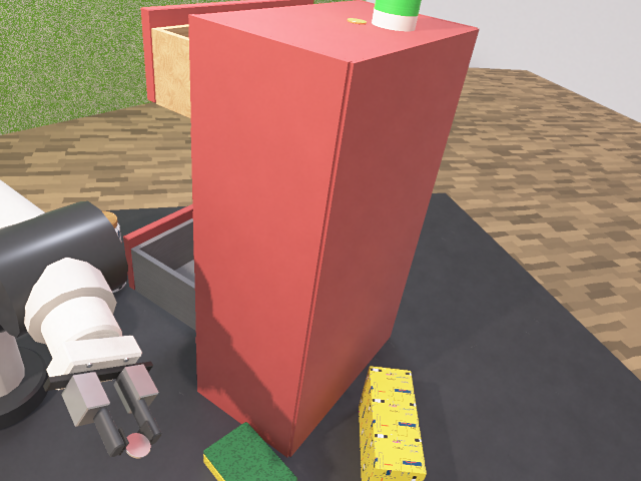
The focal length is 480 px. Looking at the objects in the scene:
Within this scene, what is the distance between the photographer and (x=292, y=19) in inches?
19.73

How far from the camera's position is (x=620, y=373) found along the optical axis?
90.8 cm

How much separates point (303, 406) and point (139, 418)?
0.910ft

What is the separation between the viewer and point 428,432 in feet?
2.45

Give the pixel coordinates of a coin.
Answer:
(137, 445)

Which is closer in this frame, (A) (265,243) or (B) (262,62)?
(B) (262,62)

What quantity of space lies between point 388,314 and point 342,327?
205 mm

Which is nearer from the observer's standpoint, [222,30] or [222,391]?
[222,30]

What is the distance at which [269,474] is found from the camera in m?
0.63

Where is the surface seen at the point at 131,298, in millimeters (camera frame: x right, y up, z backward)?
(-355, -108, -908)

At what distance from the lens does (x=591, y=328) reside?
2029mm

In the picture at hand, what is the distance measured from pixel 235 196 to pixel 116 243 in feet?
0.42

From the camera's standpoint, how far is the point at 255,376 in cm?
64.3

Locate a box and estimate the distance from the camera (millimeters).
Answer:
[390, 428], 634 millimeters

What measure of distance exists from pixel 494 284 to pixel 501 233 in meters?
1.60

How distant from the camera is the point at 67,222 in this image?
46.3cm

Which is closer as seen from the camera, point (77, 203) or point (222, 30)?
point (222, 30)

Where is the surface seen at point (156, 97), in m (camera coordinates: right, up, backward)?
(-0.185, 0.161, -0.545)

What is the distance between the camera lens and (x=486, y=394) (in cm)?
82.5
